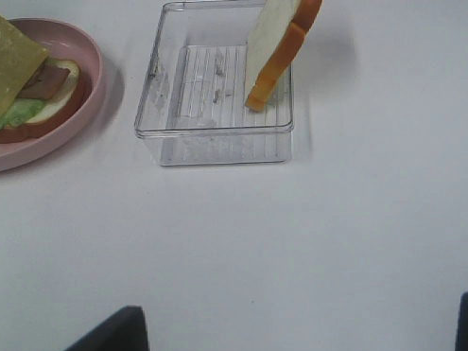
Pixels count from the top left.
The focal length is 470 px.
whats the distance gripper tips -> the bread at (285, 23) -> 34.0 centimetres, roughly.
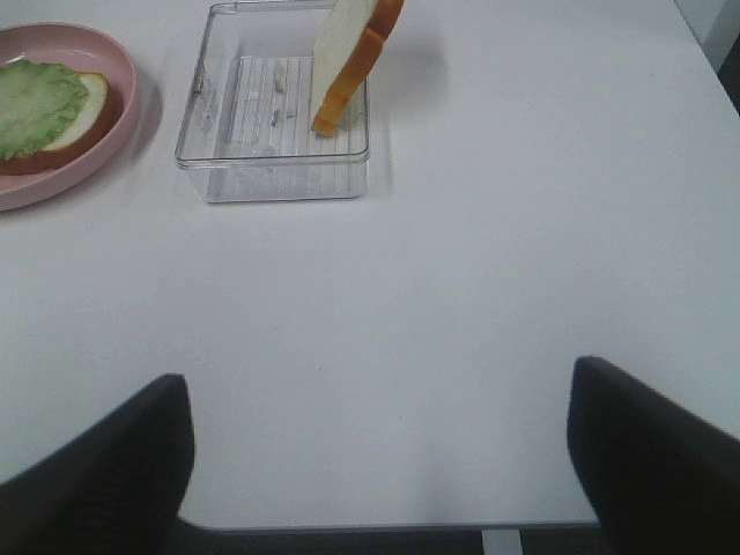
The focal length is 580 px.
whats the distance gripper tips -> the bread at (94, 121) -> 41.5 centimetres, roughly.
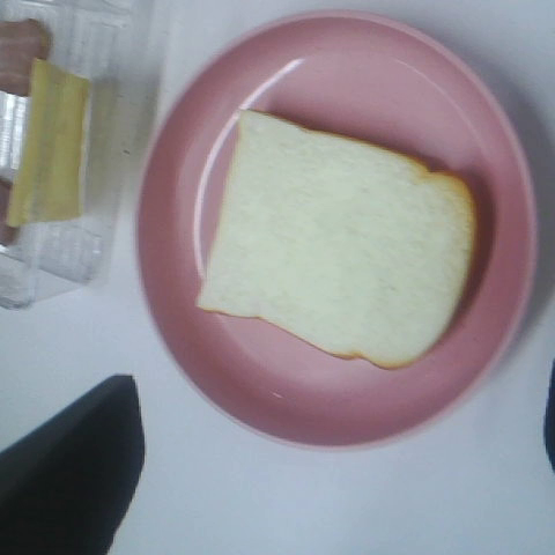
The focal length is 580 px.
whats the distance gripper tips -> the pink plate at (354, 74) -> 19.8 centimetres, roughly.
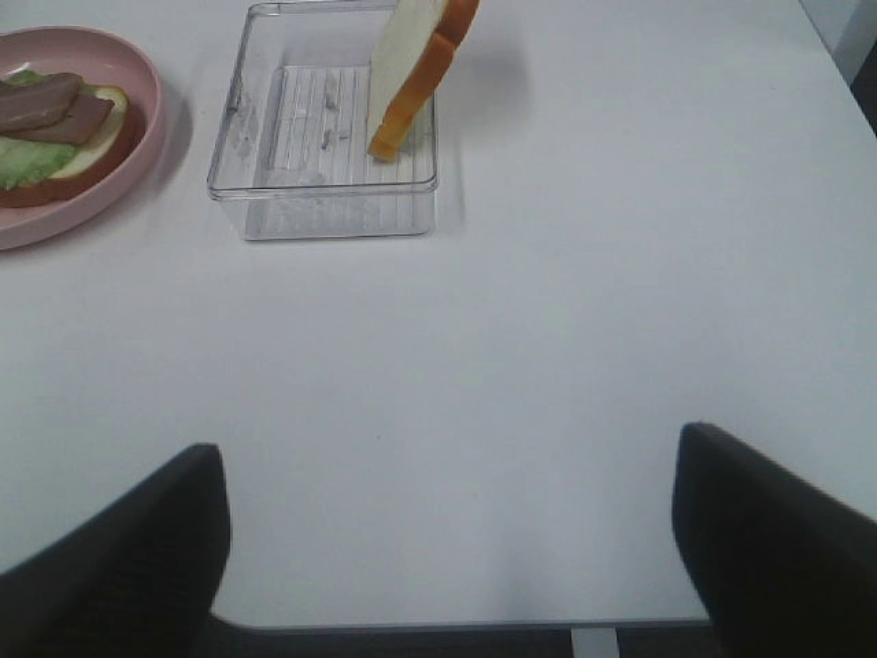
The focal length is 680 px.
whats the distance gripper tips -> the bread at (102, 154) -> 41.0 centimetres, roughly.
